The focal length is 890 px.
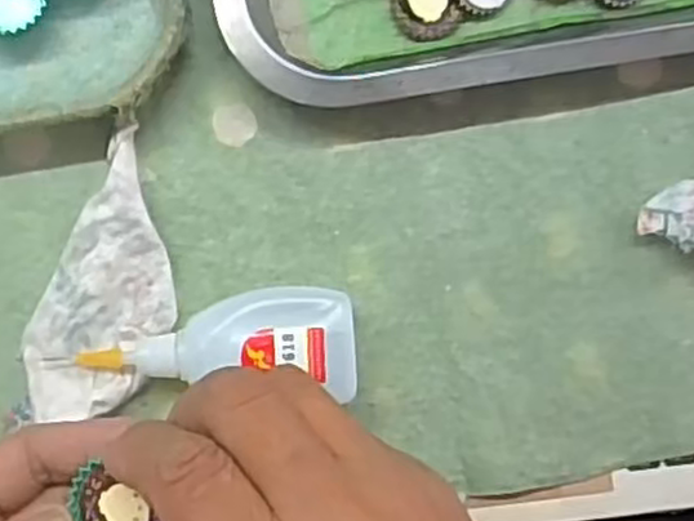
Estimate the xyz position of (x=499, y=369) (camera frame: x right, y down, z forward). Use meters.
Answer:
(0.057, 0.042, 0.356)

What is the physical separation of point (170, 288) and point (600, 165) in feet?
0.572

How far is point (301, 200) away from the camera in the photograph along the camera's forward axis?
13.77 inches

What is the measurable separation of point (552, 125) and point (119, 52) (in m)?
0.171

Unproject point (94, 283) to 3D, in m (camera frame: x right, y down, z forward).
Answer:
(-0.096, 0.009, 0.329)

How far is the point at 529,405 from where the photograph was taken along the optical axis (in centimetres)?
35.6

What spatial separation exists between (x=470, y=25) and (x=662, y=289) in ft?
0.416

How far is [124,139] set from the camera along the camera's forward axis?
329mm

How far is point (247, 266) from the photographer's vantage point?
0.346 m

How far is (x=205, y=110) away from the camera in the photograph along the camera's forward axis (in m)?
0.347

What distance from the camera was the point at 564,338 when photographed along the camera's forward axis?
1.179 feet

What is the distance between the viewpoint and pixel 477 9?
353 millimetres

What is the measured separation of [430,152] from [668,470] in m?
0.153

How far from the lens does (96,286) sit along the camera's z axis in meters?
0.329

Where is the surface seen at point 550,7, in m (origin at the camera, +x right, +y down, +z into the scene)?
(0.077, -0.099, 0.361)

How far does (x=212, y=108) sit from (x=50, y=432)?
0.137m

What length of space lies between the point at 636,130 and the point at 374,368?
0.454 ft

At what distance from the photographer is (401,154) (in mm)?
353
